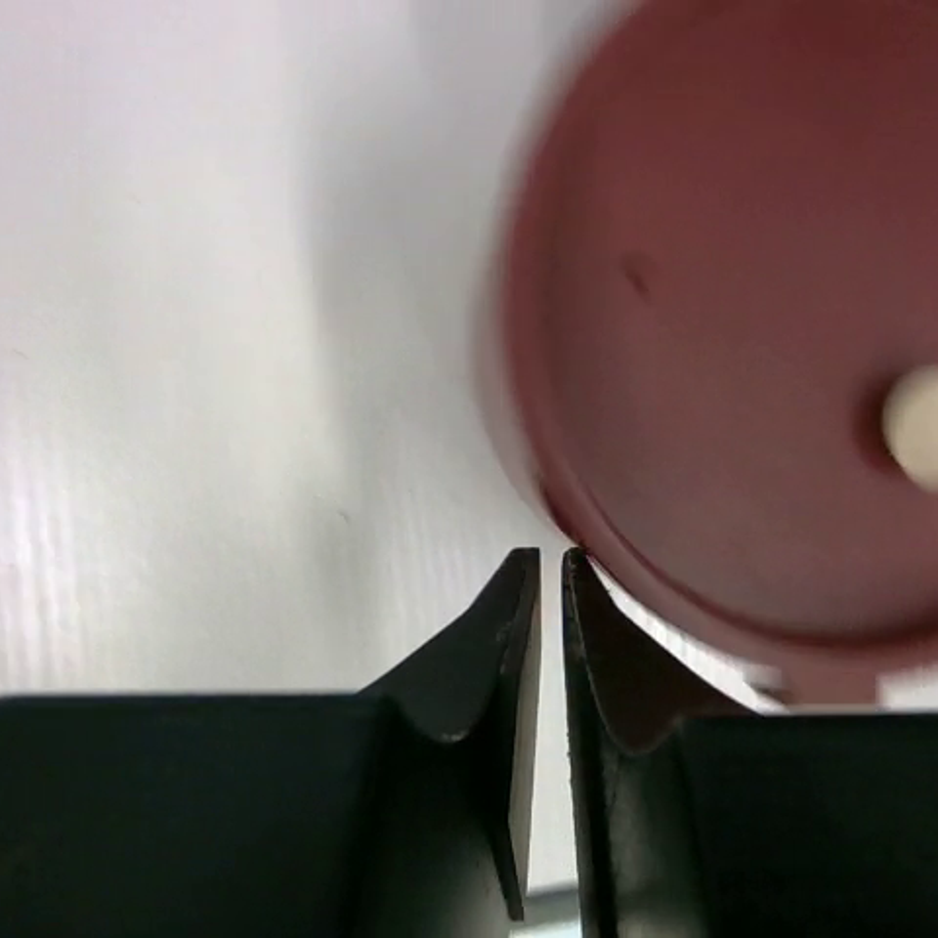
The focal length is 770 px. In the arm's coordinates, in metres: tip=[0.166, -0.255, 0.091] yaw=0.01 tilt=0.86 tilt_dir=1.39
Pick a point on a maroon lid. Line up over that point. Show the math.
Maroon lid: at (794, 204)
Going straight down, the gripper lands at: (489, 527)
Offset right in the image ≈ 0.046 m
Offset up in the image ≈ 0.069 m
Image right, in the arm's axes = (cos(yaw), sin(yaw)) = (cos(0.01), sin(0.01)) = (1.000, 0.010)
Image up, in the arm's axes = (-sin(yaw), cos(yaw)) = (-0.010, 1.000)
Move = offset right × image right + offset up × image up = 0.046 × (1.000, 0.010) + 0.069 × (-0.010, 1.000) = (0.045, 0.069) m
Target = tip + move = (0.166, -0.255) + (0.045, 0.069) = (0.211, -0.186) m
Distance to move = √(0.045² + 0.069²) = 0.082 m
Lined up already (within 0.02 m)? 0.082 ≥ 0.02, so no
